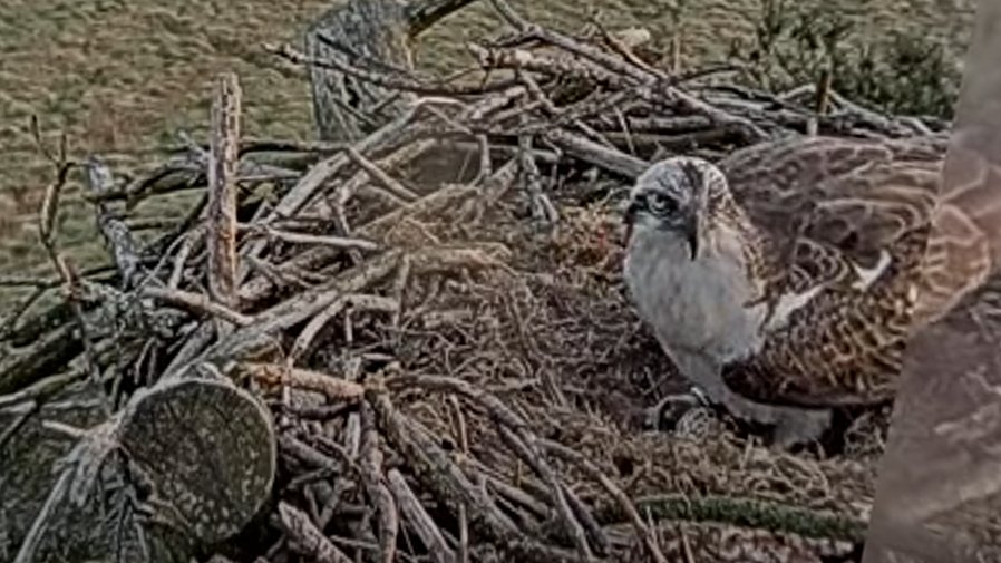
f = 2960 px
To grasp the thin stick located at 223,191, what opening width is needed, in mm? ~25 mm.
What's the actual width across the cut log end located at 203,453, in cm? ~12.9 cm.
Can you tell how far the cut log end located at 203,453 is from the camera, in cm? ~278.9 cm.
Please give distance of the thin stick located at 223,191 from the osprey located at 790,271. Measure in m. ~0.654 m.
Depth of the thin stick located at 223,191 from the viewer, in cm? ~304.0 cm.
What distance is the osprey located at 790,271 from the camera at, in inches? ~106.0 in.
